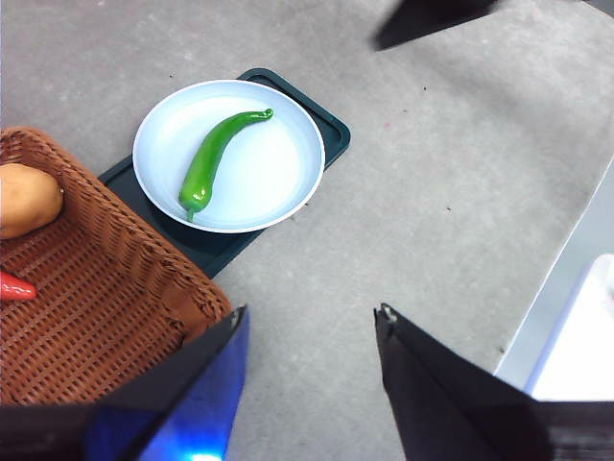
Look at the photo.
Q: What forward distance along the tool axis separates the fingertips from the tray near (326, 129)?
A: 42.4 cm
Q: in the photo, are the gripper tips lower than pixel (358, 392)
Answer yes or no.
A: No
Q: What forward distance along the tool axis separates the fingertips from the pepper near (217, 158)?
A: 35.5 cm
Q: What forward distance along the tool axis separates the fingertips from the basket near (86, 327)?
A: 21.6 cm
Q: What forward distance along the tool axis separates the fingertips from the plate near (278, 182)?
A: 35.8 cm
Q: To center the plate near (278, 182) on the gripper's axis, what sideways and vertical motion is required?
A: Left: 4.0 cm, down: 4.8 cm
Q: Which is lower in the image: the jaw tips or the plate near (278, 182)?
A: The jaw tips
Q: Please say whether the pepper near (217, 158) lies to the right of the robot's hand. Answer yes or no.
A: No
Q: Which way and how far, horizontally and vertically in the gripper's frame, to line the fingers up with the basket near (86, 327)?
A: Left: 20.0 cm, down: 14.3 cm
